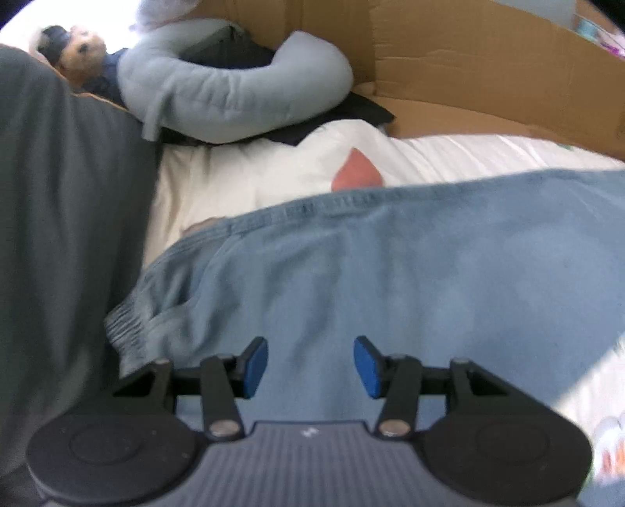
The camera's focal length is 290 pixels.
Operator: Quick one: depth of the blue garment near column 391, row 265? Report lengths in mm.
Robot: 268
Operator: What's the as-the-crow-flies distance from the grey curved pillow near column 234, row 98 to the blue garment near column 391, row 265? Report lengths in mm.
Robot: 233
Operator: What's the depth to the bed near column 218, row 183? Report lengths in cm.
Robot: 29.6
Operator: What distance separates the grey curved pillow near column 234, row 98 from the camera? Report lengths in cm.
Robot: 25.3
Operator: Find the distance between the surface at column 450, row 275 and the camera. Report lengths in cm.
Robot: 26.0
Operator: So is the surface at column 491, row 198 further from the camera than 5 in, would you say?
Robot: yes
